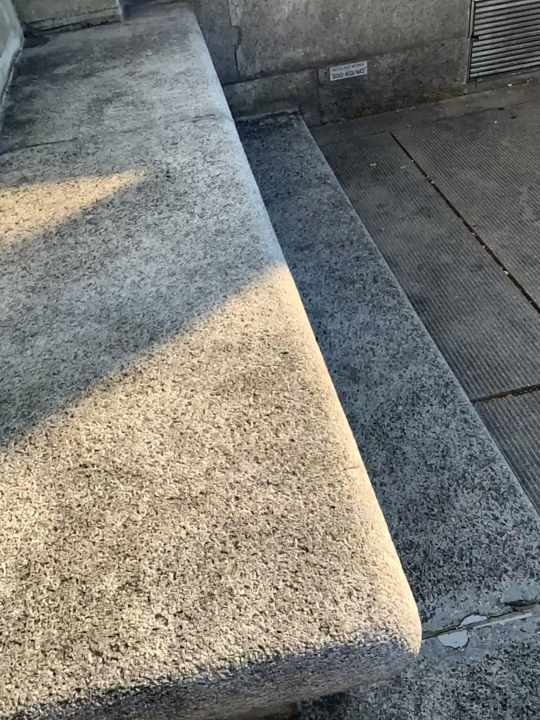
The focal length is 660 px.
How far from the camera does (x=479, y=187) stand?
8.54 feet

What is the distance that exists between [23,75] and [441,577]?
6.57 feet

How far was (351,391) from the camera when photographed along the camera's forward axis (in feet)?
5.59

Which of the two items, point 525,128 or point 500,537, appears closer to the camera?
point 500,537

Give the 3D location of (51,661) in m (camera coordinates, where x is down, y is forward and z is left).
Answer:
(0.33, 0.72, 0.24)

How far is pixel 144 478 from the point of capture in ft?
2.88

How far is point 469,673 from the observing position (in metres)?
1.19

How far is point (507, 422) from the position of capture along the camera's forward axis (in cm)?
173

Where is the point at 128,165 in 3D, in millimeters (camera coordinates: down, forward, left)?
(-473, 1582, 343)

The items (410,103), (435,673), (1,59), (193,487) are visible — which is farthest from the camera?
(410,103)

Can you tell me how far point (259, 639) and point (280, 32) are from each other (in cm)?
283

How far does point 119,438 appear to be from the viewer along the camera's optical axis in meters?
0.93

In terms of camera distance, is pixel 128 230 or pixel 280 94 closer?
pixel 128 230

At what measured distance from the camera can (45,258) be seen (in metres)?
1.30

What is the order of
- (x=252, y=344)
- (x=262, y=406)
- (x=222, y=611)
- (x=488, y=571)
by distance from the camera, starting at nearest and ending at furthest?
(x=222, y=611), (x=262, y=406), (x=252, y=344), (x=488, y=571)

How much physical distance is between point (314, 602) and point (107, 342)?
564 mm

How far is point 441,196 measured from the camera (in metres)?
2.59

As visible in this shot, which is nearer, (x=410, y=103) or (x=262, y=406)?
(x=262, y=406)

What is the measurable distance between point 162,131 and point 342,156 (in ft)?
4.59

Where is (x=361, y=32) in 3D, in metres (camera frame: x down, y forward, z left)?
(-1.51, 2.98, -0.42)

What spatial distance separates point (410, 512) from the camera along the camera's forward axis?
1.44 meters

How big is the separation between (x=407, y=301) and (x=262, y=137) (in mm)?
1259

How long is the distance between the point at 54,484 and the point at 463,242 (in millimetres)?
1851
